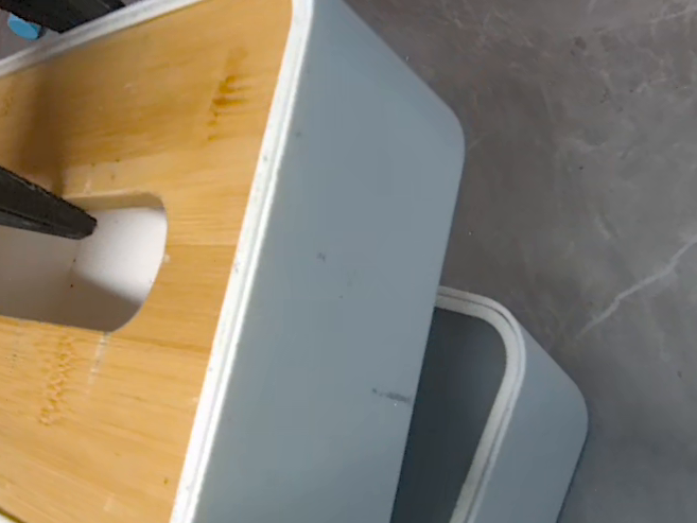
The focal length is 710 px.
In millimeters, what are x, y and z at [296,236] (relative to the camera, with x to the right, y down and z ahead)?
(-10, -4, 136)

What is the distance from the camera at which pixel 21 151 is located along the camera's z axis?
214 millimetres

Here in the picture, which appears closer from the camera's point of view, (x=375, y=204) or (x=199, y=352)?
(x=199, y=352)

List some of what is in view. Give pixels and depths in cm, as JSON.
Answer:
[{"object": "grey-lidded tissue box", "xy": [471, 515], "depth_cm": 18.5}]

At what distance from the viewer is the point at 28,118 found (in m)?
0.217

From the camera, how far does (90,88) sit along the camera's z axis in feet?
0.640

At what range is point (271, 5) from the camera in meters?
0.151

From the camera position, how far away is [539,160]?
0.289 metres

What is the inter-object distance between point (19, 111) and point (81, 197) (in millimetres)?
59

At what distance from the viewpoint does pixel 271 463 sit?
132mm

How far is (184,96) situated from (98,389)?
0.209 feet

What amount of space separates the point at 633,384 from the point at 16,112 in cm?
21.2

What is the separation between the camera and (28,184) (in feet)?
0.585

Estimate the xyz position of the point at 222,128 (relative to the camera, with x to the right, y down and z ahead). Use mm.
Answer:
(-27, -25, 150)

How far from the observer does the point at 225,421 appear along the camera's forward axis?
124 mm

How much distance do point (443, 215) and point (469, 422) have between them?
58mm
